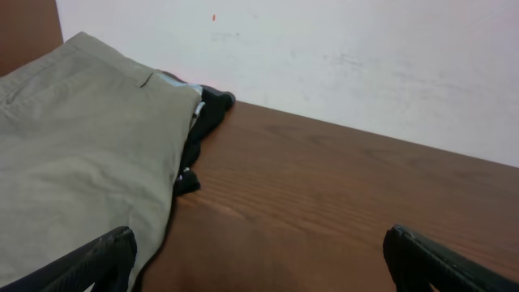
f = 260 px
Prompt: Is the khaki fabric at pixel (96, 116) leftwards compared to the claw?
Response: yes

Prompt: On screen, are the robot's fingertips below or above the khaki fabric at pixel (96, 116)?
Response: In the frame, the robot's fingertips are below the khaki fabric at pixel (96, 116).

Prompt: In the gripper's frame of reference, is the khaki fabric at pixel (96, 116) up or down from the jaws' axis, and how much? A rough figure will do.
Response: You'd move 46 millimetres down.

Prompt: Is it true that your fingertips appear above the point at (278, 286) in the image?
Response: Yes.

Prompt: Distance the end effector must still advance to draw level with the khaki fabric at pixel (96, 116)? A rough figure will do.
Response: 262 millimetres ahead.

